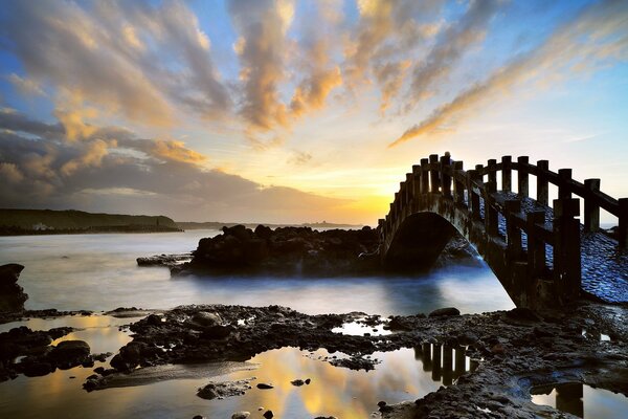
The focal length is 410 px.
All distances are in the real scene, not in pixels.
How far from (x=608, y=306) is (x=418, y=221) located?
32.2 ft

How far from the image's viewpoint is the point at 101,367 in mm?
5383

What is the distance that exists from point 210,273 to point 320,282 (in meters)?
5.78

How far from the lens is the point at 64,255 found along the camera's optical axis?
1480 inches

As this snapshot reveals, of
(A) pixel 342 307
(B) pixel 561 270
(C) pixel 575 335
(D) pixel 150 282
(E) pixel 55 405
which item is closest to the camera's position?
(E) pixel 55 405

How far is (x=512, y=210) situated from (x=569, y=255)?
1621 mm

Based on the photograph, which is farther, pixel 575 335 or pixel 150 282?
pixel 150 282

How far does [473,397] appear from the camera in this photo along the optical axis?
12.9ft

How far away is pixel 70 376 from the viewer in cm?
514

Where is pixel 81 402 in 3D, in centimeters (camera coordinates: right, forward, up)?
(-254, 443, -211)

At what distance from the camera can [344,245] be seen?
72.6 feet

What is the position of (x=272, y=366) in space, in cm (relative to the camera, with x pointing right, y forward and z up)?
(-56, 549, -212)

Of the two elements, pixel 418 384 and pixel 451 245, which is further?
pixel 451 245

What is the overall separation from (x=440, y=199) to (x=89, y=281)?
54.1ft

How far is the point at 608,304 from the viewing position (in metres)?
6.71

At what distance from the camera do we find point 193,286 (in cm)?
1681

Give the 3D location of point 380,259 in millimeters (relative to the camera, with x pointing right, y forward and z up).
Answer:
(3340, 20375, -2498)

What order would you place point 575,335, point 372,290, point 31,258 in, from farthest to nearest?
point 31,258 > point 372,290 > point 575,335

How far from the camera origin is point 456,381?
4.36 m

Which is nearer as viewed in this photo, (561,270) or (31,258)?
(561,270)

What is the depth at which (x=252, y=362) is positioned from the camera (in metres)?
5.64

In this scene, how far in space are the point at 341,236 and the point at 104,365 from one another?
18.8m

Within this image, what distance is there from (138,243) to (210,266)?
47.4 metres
